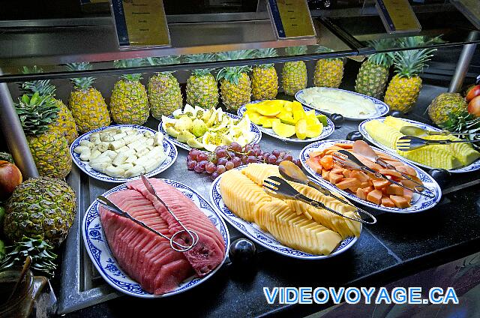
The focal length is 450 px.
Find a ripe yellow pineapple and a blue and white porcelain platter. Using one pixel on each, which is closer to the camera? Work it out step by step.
Ripe yellow pineapple: at (87, 102), depth ≈ 127.6 cm
Blue and white porcelain platter: at (111, 263), depth ≈ 87.8 cm
Depths: 87.8 < 127.6
Closer: blue and white porcelain platter
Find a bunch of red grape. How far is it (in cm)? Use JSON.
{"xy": [233, 157], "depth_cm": 119.9}
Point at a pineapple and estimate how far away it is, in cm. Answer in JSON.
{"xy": [44, 135], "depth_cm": 105.3}
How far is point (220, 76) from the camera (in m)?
1.456
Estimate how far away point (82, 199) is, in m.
1.089
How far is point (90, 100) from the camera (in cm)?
128.0
